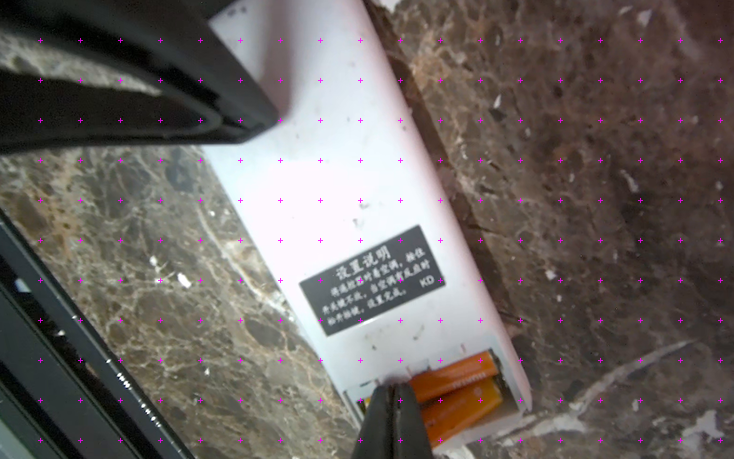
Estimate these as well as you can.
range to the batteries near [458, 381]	3.5 inches
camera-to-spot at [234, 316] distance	4.5 inches
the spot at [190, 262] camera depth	4.4 inches
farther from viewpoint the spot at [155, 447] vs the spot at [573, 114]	The spot at [155, 447]
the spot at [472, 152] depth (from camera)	3.6 inches
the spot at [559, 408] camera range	4.2 inches
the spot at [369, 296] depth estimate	3.4 inches
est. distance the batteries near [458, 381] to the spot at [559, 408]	1.9 inches
